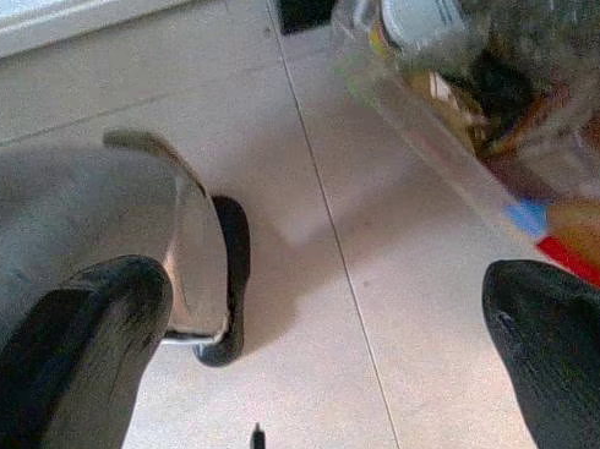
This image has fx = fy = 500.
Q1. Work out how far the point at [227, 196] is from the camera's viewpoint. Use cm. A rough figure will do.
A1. 63 cm

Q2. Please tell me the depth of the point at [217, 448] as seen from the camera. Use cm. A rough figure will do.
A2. 63 cm

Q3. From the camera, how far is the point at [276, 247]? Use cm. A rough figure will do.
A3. 63 cm

